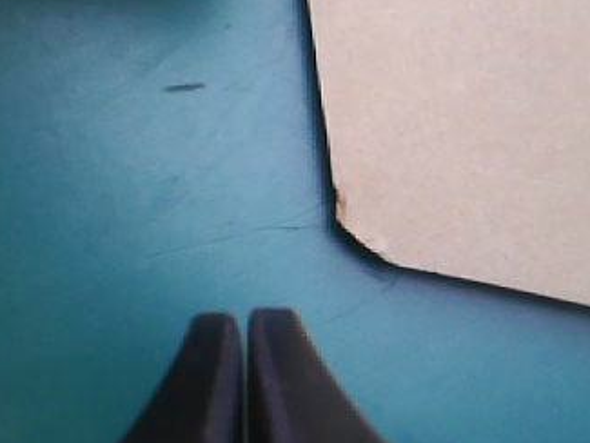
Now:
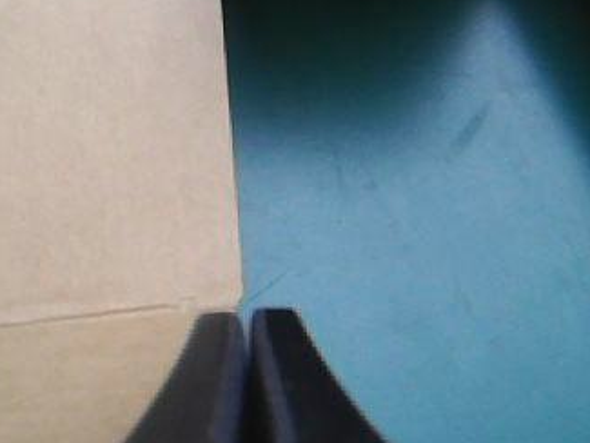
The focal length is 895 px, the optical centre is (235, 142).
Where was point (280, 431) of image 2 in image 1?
on the gripper
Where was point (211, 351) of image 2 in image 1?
on the gripper
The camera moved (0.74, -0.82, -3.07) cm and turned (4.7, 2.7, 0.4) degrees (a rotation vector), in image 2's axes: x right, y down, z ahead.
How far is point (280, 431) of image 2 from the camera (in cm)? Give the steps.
In image 1: it moves with the camera, so can't triangulate
Depth by eye: about 8.6 cm
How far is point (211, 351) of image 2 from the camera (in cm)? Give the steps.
In image 1: it moves with the camera, so can't triangulate
Depth by eye: about 10.3 cm
